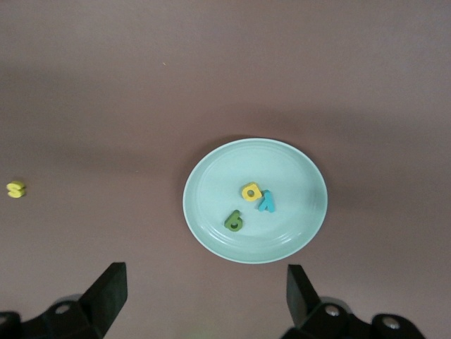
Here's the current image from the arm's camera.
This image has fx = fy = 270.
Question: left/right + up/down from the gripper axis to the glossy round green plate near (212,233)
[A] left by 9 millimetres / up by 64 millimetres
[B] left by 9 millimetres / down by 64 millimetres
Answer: [B] left by 9 millimetres / down by 64 millimetres

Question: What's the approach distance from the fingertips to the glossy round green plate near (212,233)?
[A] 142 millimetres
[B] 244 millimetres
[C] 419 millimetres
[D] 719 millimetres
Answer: [B] 244 millimetres

